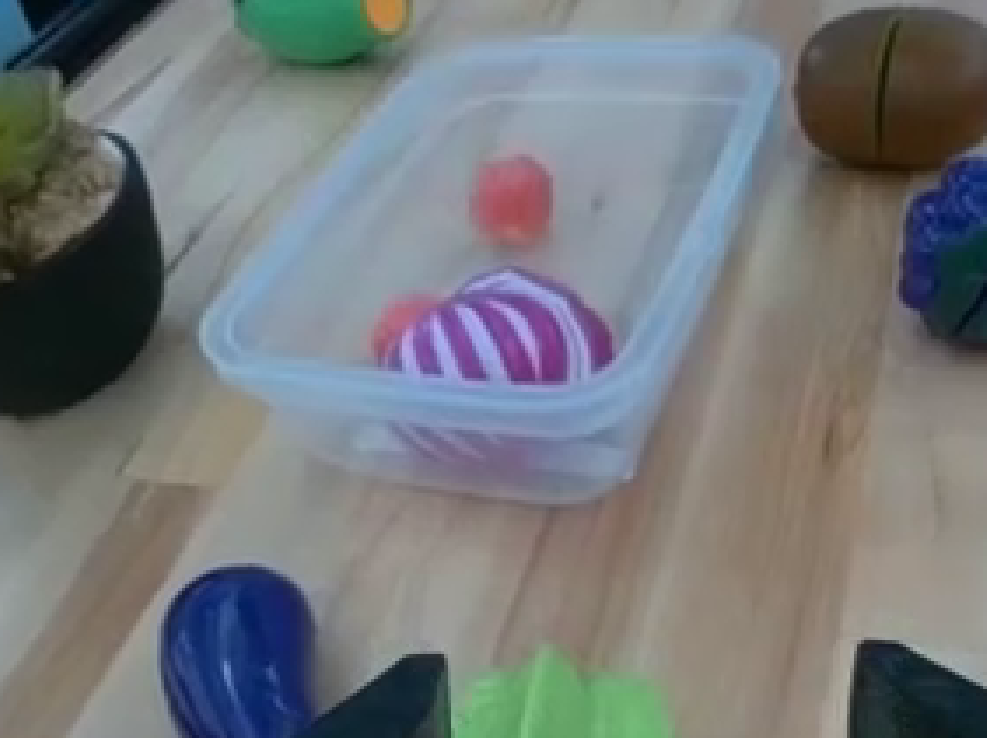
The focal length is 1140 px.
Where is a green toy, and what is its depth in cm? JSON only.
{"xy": [323, 1], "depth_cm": 49.0}
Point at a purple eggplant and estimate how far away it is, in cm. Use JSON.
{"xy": [236, 624], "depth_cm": 25.1}
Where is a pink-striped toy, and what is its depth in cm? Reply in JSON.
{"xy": [516, 334], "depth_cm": 28.5}
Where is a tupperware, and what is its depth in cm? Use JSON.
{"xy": [635, 110], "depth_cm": 36.7}
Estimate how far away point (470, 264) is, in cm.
38.1
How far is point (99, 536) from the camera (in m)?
0.323
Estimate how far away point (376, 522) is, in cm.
30.8
